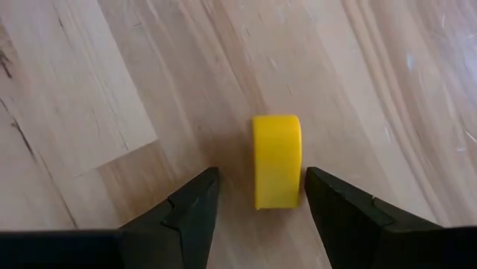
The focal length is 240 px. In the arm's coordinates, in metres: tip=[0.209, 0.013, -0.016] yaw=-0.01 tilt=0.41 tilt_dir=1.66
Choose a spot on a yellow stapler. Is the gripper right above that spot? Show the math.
Yellow stapler: pixel (277, 161)
Spot straight below the gripper: (266, 175)
Offset right in the picture ≈ 0.003 m
Offset up in the picture ≈ 0.007 m
Picture right, in the arm's axes = (cos(yaw), sin(yaw)) = (cos(-0.01), sin(-0.01)) = (1.000, -0.010)
Picture up, in the arm's axes = (-sin(yaw), cos(yaw)) = (0.010, 1.000)
Move = offset right · picture right + offset up · picture up = 0.003 · (1.000, -0.010) + 0.007 · (0.010, 1.000) = (0.003, 0.007) m
New position = tip + move = (0.209, 0.013) + (0.003, 0.007) = (0.212, 0.020) m
Length of the move = √(0.003² + 0.007²) = 0.008 m
Lined up (within 0.02 m)? 0.008 < 0.02, so yes
